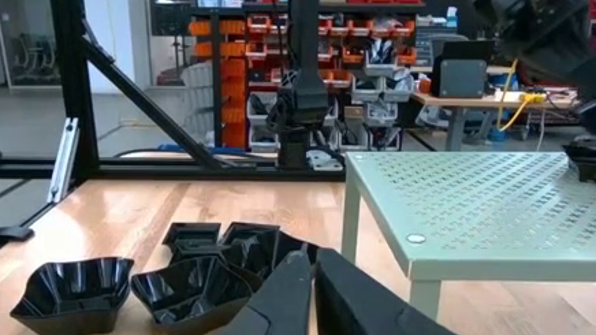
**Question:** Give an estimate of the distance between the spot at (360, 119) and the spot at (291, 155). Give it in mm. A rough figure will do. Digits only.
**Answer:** 1818

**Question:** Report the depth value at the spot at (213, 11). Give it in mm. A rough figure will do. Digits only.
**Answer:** 2643

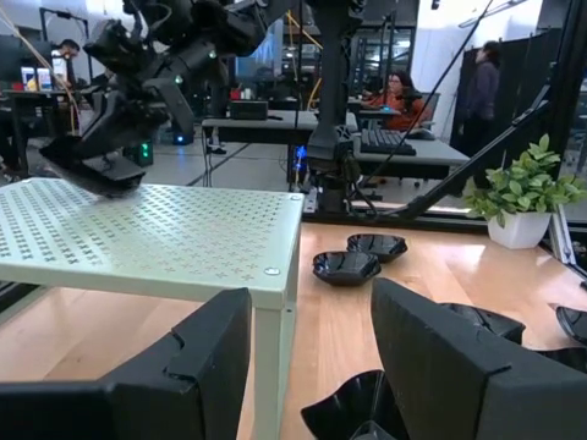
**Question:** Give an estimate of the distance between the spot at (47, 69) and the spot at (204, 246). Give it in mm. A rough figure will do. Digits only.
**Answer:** 3906

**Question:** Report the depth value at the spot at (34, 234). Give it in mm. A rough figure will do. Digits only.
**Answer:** 277

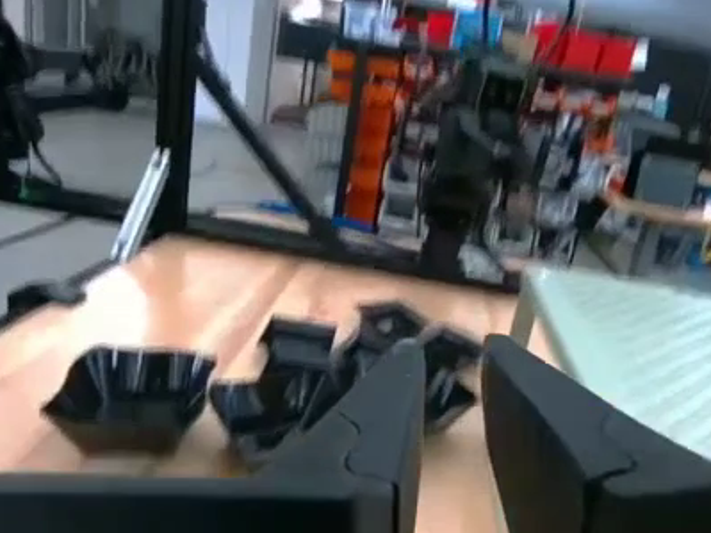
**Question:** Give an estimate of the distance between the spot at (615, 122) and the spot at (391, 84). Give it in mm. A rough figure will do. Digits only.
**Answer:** 997

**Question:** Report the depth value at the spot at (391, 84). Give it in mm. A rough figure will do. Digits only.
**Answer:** 2647

